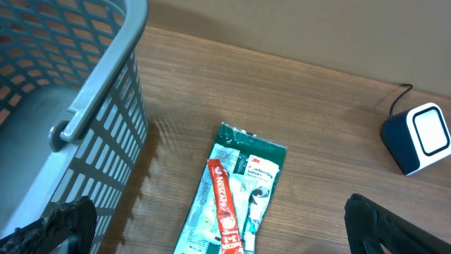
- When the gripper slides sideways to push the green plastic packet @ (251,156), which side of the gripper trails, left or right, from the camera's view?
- Left
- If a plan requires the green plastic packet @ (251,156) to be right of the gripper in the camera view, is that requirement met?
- Yes
